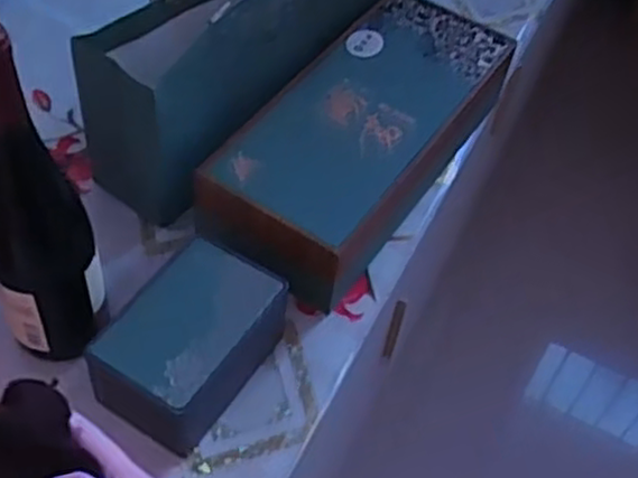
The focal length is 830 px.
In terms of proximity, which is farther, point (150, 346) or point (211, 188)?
point (211, 188)

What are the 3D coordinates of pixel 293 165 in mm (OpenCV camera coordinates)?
(-23, -65, 733)

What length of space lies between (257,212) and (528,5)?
544 mm

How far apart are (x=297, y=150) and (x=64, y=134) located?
0.261 metres

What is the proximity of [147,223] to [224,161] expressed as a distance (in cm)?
11.3

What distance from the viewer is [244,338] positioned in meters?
0.646

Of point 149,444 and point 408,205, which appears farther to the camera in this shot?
point 408,205

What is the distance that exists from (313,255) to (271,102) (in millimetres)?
182

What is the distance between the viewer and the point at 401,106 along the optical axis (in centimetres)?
79.7

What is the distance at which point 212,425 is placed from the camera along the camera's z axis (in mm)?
667

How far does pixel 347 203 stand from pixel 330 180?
0.029m

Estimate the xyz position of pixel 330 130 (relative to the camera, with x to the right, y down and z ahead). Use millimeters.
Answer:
(10, -100, 765)

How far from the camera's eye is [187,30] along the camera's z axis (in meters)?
0.708

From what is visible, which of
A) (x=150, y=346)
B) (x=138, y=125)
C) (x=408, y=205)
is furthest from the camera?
(x=408, y=205)

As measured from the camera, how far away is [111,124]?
0.717m

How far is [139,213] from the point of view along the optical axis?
0.788 m

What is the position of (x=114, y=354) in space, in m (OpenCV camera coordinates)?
(-0.151, 0.086, 0.615)

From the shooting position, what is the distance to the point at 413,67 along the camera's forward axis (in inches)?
32.97

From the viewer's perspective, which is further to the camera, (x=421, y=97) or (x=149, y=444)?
(x=421, y=97)

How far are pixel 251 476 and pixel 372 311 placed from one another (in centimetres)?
19.2

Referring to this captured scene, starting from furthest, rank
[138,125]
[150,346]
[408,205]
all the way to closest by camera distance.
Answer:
[408,205] > [138,125] > [150,346]

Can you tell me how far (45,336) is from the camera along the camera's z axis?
25.80 inches

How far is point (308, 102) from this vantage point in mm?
788
